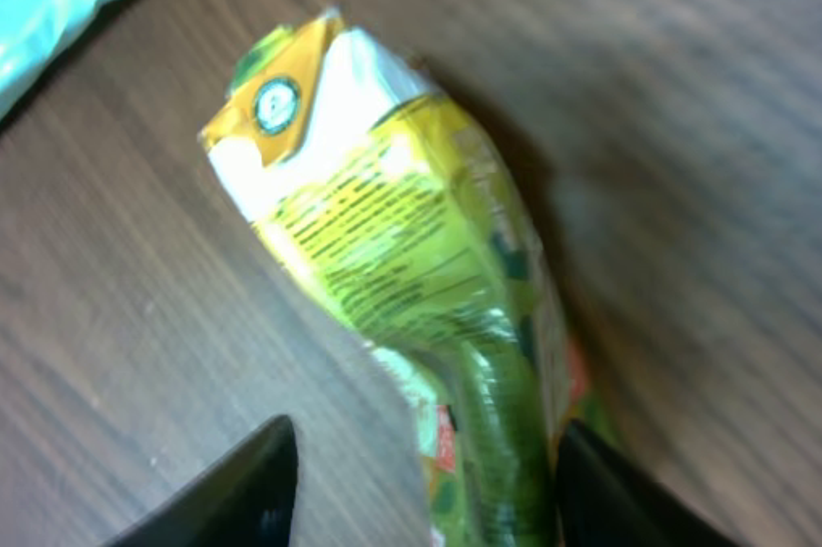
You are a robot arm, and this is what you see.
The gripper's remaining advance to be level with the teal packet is 9.9 centimetres.
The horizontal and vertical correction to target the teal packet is 12.8 centimetres to the left and 7.2 centimetres up.
